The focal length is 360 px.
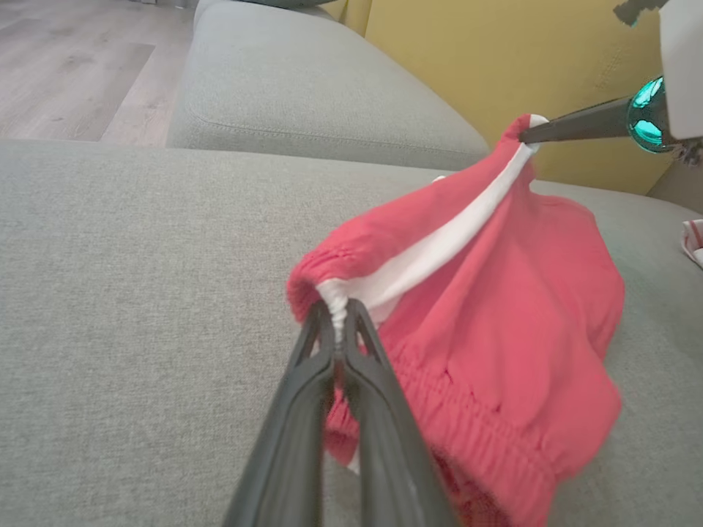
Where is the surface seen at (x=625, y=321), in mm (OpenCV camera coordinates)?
(199, 42, 260)

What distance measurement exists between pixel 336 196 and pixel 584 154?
525 mm

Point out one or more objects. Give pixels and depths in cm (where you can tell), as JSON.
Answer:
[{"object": "yellow cushion", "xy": [526, 66], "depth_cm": 66.0}, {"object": "garment", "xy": [498, 315]}]

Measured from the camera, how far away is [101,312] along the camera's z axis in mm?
174

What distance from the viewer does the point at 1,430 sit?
0.413 ft

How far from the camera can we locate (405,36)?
109.4 centimetres

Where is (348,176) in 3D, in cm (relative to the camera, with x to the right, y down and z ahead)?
(-0.3, -8.6, 35.8)

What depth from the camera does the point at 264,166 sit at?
13.41 inches

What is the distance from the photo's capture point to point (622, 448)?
18.5 cm

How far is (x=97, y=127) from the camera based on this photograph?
107.8 cm

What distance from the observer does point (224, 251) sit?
226mm

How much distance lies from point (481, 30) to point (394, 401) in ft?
3.027

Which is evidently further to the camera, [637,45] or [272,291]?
[637,45]

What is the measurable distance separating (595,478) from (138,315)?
0.242m

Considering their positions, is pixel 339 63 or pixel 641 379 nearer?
pixel 641 379

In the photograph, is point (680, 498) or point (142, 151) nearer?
point (680, 498)

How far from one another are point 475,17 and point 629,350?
0.819m

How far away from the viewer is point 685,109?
0.657ft
